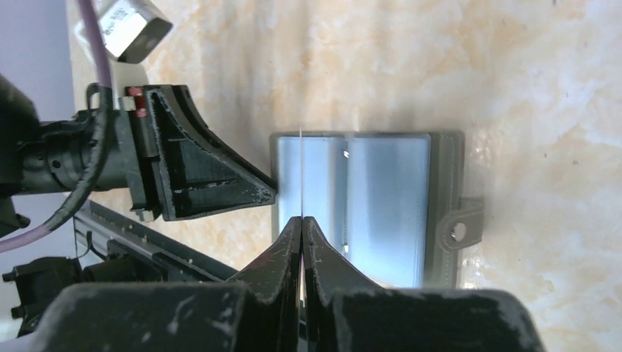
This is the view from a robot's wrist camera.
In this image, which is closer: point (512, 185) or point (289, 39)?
point (512, 185)
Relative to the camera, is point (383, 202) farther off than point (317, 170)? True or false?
false
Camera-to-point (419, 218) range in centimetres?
19.1 cm
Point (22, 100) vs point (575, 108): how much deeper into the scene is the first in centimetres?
4.7 cm
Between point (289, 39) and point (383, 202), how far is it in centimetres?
15.6 cm
